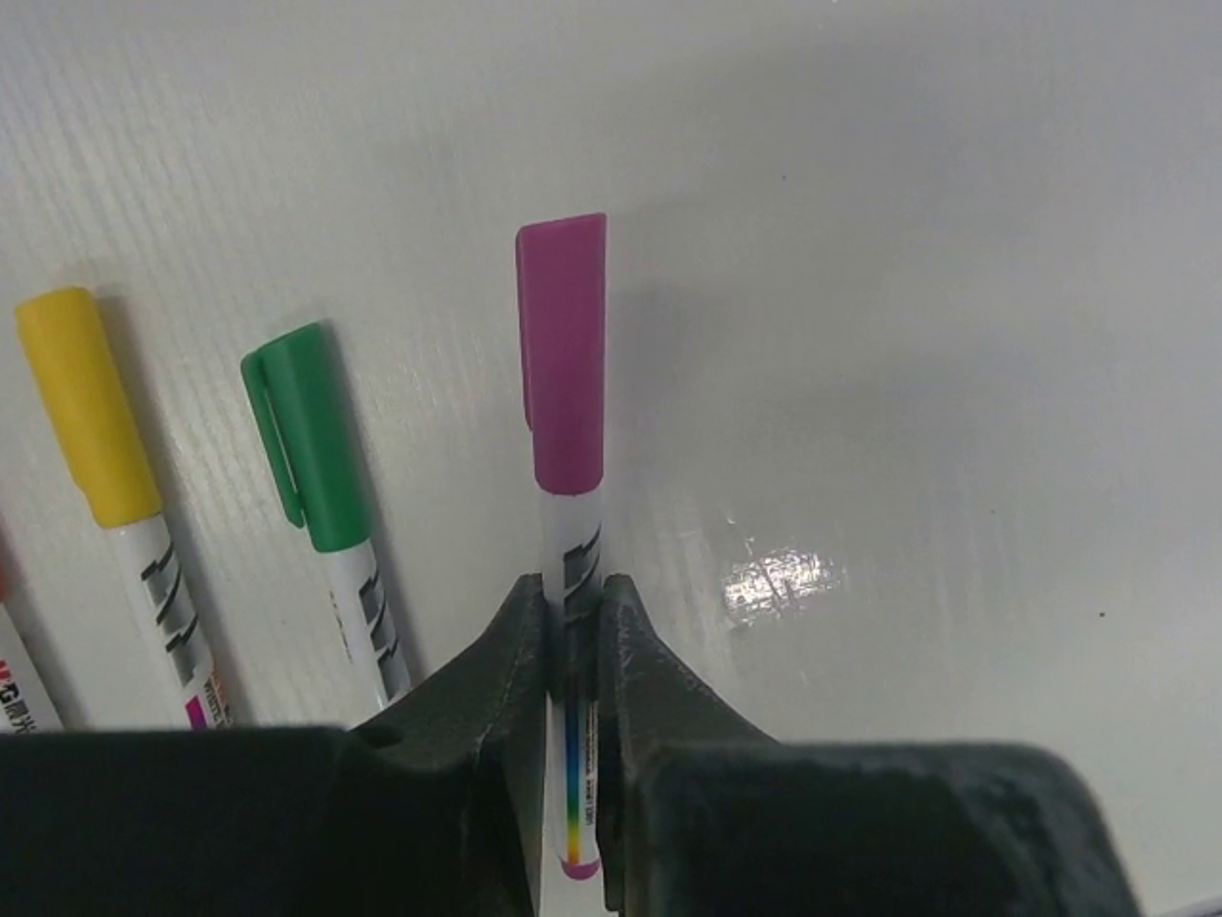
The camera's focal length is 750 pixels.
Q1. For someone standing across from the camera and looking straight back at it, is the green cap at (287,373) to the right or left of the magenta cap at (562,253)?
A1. right

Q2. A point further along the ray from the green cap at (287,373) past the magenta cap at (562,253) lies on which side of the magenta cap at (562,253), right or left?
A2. right

